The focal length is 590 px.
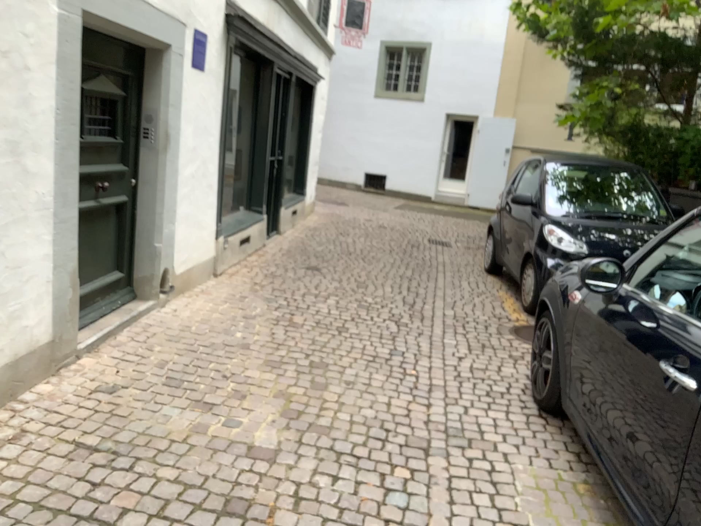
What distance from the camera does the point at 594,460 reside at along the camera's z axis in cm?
288

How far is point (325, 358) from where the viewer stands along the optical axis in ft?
12.6

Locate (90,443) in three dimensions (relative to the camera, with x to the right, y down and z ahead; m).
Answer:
(-1.09, 0.77, 2.51)

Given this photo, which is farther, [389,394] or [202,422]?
[389,394]

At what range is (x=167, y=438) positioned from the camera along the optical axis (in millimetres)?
2639

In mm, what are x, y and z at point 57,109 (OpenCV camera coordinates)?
(-1407, -752, 2875)

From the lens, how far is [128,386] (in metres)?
3.06

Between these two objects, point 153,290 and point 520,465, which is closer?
point 520,465

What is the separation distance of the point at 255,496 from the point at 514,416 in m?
1.65

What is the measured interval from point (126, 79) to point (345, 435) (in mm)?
2713

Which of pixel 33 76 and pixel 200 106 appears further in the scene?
pixel 200 106

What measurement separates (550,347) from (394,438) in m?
1.09

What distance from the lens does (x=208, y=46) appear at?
15.6 ft

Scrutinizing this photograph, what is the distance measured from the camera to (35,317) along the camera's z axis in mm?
2912

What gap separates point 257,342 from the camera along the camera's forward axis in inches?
156

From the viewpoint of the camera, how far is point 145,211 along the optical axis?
4250 millimetres

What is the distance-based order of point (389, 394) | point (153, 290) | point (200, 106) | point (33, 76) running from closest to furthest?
1. point (33, 76)
2. point (389, 394)
3. point (153, 290)
4. point (200, 106)

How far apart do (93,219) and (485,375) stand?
273cm

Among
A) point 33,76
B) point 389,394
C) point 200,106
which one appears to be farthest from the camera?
point 200,106

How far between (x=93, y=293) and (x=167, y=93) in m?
1.53

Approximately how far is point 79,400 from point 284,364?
1225 mm

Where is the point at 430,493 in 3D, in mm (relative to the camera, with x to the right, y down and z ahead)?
(364, 982, 2510)

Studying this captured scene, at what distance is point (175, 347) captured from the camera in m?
3.66
